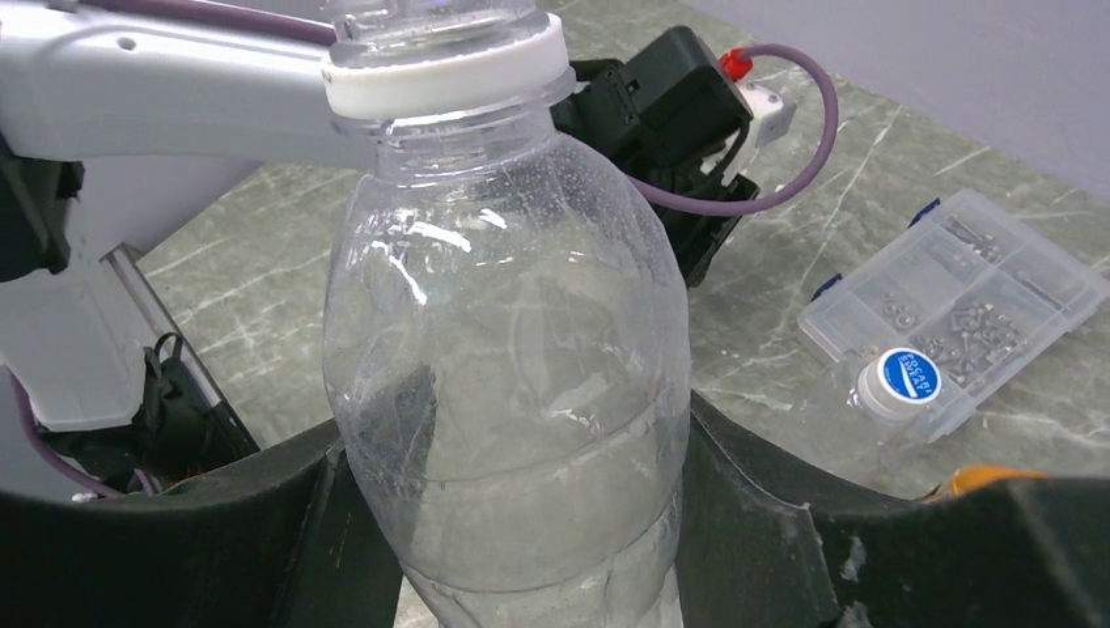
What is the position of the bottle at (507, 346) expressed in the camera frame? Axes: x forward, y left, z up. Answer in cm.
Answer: [8.4, 0.9, -0.5]
